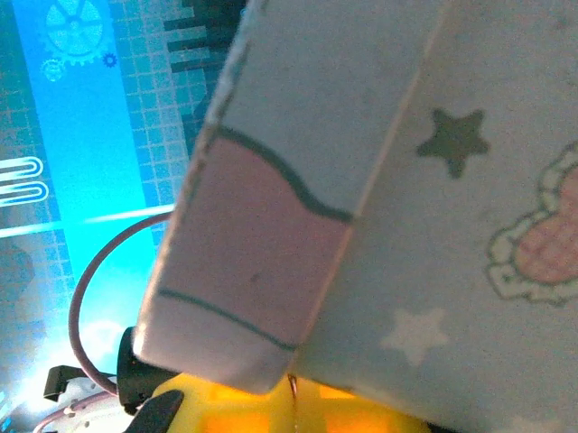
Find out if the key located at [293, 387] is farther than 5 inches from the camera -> no
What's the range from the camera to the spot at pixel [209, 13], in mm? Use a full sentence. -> The spot at pixel [209, 13] lies at roughly 736 millimetres from the camera.
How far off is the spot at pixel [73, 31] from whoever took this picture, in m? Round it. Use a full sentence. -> From the lens, the spot at pixel [73, 31] is about 0.73 metres away.
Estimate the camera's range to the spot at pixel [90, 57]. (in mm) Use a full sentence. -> The distance between the lens and the spot at pixel [90, 57] is 739 millimetres.
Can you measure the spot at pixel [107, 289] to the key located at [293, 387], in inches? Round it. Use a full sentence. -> distance from the spot at pixel [107, 289] to the key located at [293, 387] is roughly 34 inches
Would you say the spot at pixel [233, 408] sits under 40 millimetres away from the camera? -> no
